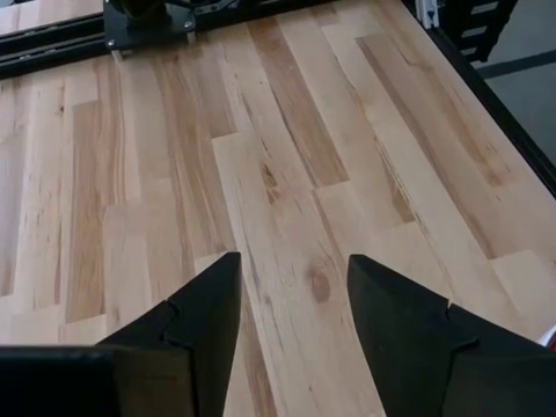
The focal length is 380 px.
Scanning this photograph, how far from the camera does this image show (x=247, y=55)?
51.5cm

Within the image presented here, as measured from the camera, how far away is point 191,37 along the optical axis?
1.753ft

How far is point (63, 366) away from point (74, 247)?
394 millimetres

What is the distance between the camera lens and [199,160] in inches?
16.82

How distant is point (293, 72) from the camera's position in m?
0.493

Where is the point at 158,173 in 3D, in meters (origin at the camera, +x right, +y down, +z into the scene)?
(-0.136, -0.040, 0.421)

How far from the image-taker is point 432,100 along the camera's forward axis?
45.6 centimetres

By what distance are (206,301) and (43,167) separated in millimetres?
452

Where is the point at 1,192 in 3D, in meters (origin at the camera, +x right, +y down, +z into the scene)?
(-0.320, -0.018, 0.418)

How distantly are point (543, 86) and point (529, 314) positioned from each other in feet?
4.850

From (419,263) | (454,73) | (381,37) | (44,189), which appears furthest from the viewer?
(381,37)

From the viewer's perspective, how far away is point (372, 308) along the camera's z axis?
0.088 metres

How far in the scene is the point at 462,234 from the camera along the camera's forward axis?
36.6 centimetres

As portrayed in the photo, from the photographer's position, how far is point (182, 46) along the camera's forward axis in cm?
53.2

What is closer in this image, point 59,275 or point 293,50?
point 59,275

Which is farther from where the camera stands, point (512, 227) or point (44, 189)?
point (44, 189)

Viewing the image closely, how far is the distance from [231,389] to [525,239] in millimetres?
303

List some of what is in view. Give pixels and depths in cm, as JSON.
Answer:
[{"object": "black frame rail", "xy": [28, 46], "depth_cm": 54.0}, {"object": "bare wooden table", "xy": [122, 174], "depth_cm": 42.2}]
